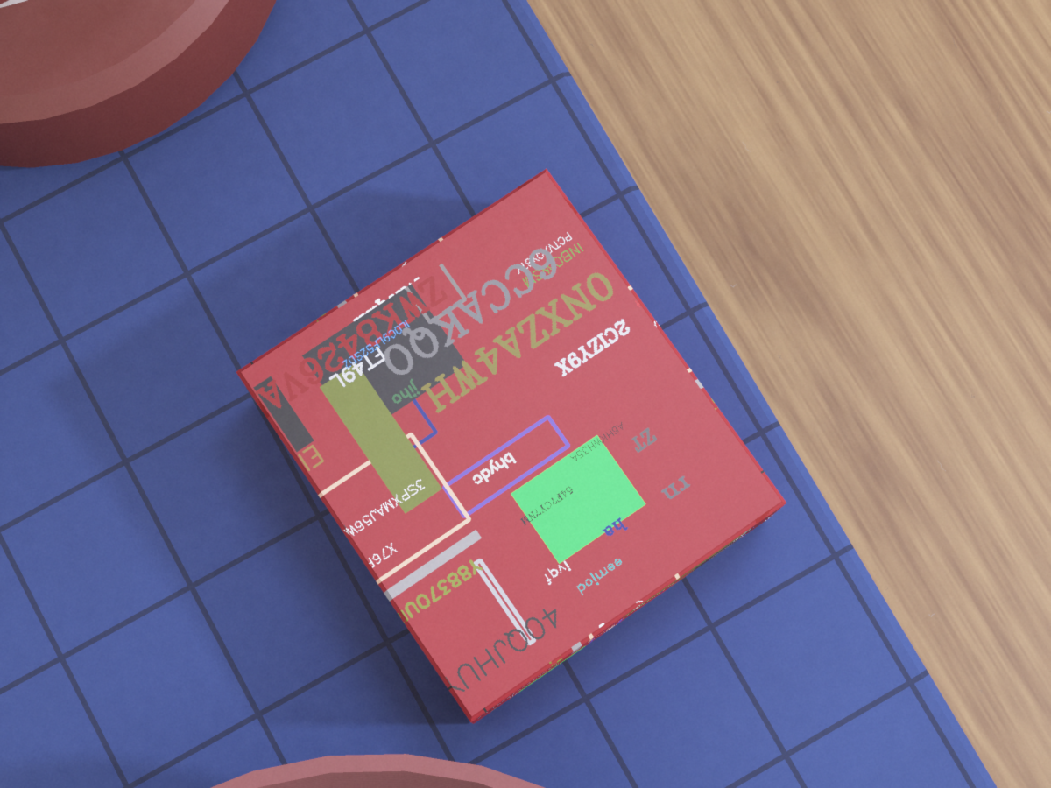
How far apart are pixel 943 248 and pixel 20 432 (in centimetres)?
80.3

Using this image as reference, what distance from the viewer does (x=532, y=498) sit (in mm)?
339

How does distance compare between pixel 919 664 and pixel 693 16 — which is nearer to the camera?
pixel 919 664

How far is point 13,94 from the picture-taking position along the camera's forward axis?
0.35 metres

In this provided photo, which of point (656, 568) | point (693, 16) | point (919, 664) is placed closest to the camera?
point (656, 568)

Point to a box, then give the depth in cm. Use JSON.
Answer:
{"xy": [511, 444], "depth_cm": 34.1}

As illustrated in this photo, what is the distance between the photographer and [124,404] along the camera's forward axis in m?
0.37

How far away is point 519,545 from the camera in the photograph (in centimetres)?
33.8

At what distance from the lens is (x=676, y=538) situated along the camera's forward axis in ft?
1.11

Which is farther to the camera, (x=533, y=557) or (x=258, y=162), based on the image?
(x=258, y=162)

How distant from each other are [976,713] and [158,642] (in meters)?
0.76

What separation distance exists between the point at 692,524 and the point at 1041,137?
0.83 metres

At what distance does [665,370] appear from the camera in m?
0.34

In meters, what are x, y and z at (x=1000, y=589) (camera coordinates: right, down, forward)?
(0.278, 0.115, 1.042)

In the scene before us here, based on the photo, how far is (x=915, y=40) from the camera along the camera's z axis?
1107mm

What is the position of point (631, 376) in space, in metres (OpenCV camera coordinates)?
(0.020, -0.003, 0.344)

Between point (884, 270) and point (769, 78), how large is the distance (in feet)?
0.46

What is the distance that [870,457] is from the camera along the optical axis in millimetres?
1057
